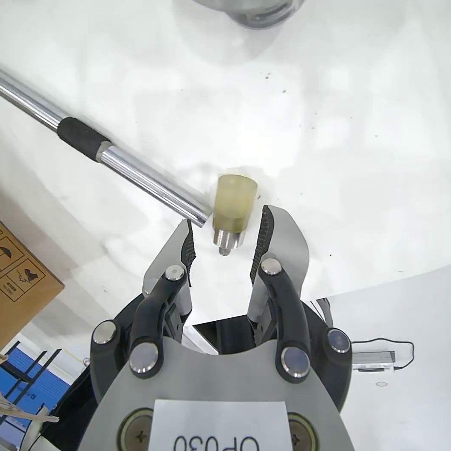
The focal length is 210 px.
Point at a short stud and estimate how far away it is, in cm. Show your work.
Pixel: (232, 209)
Edge pixels: (213, 212), (249, 218)
Apparent size = sqrt((249 - 213)^2 + (218 - 212)^2) = 36 px
Physical size: about 2.4 cm
Depth = focal length * physical size / apparent size = 210 * 2.4 / 36 = 14.0 cm
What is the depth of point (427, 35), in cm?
7.8
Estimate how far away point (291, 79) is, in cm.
10.3
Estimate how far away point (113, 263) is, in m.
0.230
